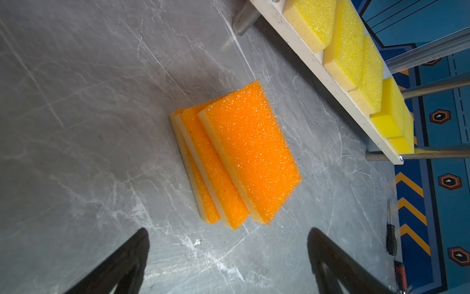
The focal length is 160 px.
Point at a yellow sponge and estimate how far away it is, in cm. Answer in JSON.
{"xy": [309, 15], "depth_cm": 19.1}
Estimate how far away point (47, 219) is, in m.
0.12
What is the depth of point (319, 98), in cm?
34.5
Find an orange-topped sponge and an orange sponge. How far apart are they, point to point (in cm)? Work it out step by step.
Orange-topped sponge: at (239, 120), depth ≈ 14.8 cm
Orange sponge: at (232, 209), depth ≈ 15.9 cm
Difference in the image plane ≈ 7.9 cm
Depth difference = 15.9 − 14.8 = 1.1 cm
Straight-line distance = √(difference in the image plane² + depth difference²) = √(7.9² + 1.1²) = 8.0 cm
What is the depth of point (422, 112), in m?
0.58
